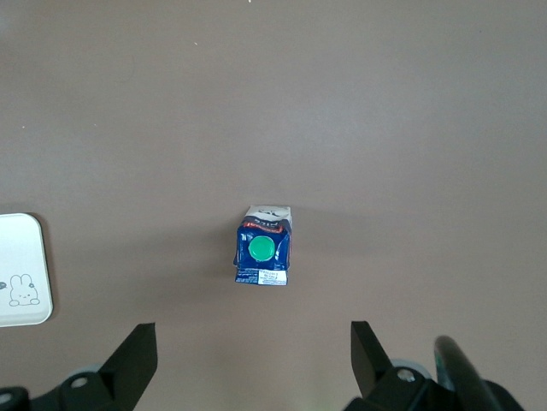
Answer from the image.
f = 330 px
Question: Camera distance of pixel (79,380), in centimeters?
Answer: 10.1 cm

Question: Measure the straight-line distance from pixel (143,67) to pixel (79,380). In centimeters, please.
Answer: 61.4 cm

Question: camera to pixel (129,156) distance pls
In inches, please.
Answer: 24.4 in

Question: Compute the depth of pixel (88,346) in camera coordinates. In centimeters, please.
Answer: 66.4 cm

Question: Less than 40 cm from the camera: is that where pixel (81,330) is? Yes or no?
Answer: no

